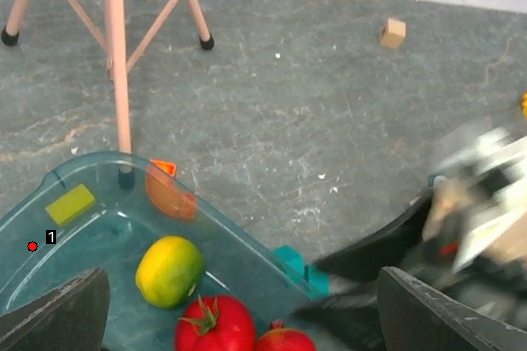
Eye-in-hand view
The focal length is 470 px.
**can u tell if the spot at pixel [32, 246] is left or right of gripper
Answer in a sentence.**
In this image, the spot at pixel [32, 246] sits on the gripper's left.

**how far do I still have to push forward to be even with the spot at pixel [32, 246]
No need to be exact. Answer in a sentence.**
Moving straight along its axis, the tool tip reaches the level of the spot at pixel [32, 246] after 9 inches.

